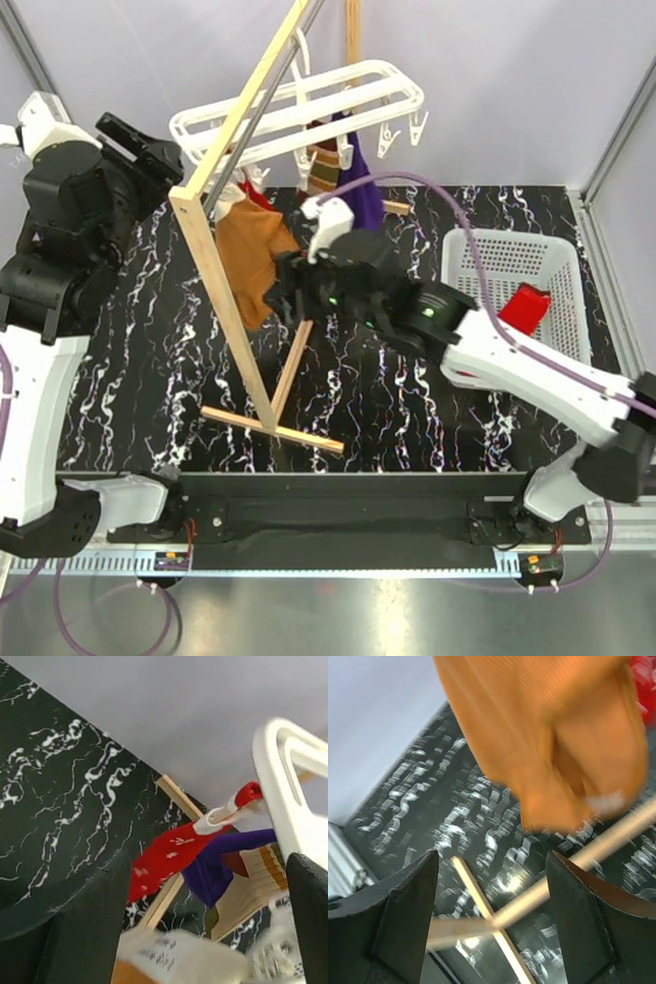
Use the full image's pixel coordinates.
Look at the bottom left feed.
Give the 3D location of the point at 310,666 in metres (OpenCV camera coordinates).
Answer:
(0.200, -0.210, 0.521)

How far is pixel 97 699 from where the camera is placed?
695mm

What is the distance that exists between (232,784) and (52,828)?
0.34 meters

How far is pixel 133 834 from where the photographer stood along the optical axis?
71.1cm

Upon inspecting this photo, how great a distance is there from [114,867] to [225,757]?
60.3cm

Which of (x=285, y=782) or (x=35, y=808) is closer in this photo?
(x=285, y=782)

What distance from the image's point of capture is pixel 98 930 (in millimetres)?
116

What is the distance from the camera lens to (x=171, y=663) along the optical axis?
0.59 metres

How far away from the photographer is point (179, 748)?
0.73 metres

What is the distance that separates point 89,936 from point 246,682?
1.767 feet

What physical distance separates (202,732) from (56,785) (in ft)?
0.84

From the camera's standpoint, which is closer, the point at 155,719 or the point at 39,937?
the point at 39,937

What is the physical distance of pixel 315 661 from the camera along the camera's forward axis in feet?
1.68

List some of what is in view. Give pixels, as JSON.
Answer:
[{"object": "white cuff", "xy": [163, 983]}]

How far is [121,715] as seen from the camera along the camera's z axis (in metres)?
0.71

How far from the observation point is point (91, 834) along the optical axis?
26.25 inches

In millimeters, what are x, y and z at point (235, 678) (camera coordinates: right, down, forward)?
(105, -208, 574)

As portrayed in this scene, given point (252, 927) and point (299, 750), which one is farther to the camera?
point (252, 927)
